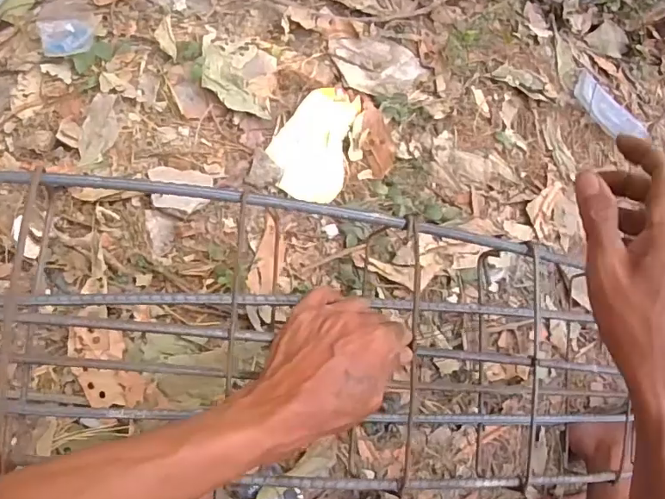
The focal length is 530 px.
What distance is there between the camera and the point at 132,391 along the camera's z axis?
57.1 centimetres

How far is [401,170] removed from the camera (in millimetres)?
765

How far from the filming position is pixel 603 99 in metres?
0.905

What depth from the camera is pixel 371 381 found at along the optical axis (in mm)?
378

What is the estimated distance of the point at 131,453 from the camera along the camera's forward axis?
0.286 meters

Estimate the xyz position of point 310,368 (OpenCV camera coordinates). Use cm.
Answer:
(-1.6, 8.4, 36.9)

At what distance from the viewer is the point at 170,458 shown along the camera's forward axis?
0.972 feet

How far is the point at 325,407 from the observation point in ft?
1.166

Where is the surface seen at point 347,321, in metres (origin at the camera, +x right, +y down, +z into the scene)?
(0.011, 0.053, 0.391)

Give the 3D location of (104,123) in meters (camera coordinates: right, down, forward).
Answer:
(-0.282, -0.173, 0.623)

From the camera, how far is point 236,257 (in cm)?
64.6

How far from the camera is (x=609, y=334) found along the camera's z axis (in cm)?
28.2
